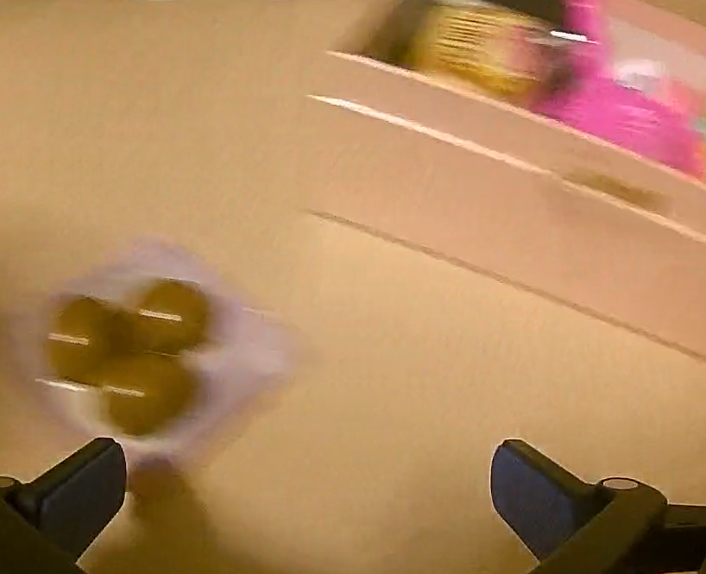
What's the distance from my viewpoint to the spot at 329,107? It's 223 millimetres away.
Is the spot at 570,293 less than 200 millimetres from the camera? no
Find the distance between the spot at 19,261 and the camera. It's roughly 218 millimetres from the lens.
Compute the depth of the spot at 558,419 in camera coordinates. Roughly 211 millimetres.
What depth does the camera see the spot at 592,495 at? Close to 98 millimetres.
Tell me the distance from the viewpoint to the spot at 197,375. Estimated at 200 millimetres.
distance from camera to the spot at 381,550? 171 millimetres.
